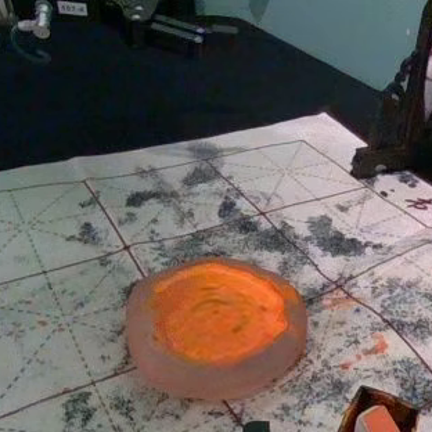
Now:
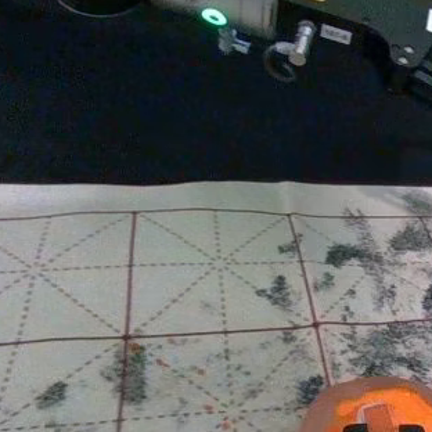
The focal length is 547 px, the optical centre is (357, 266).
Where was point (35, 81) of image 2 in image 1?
out of view
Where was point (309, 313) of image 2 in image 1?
[119, 242]
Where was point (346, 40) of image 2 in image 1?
[84, 12]
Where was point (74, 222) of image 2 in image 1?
out of view
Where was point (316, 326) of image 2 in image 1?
[127, 248]
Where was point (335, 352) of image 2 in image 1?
[148, 261]
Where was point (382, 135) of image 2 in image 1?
[159, 108]
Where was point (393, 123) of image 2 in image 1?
[168, 98]
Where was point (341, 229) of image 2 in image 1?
[135, 181]
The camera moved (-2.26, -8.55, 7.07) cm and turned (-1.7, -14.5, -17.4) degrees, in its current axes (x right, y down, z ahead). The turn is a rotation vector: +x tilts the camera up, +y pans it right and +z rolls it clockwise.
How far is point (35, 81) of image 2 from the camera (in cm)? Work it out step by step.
Match in image 1: out of view, so can't triangulate
Depth ≈ 44.3 cm
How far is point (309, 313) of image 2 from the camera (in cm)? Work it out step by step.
Match in image 1: (119, 242)
Lens distortion: small
Without the rotation = (119, 242) rotated by (1.7, 14.5, 17.4) degrees = (287, 183)
Parallax in y = 183 - 313 = -130 px
Pixels from centre = 183 - 266 = -83 px
Depth = (focal length · move down - pixels from centre · move ahead) / parallax = (547 · (-8.55) - (-83) · 7.07) / (-130) = (-4676.85 - (-586.81)) / (-130) = -4090.04 / (-130) = 31.5 cm
